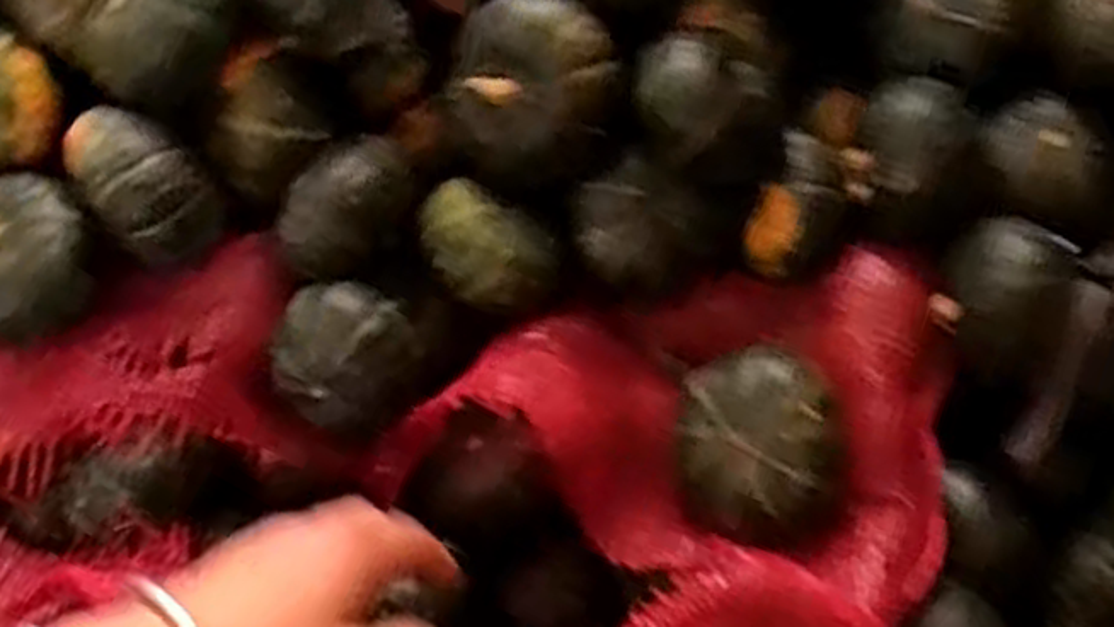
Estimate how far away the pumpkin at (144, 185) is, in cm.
66.9
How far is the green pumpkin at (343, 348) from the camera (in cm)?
67.9
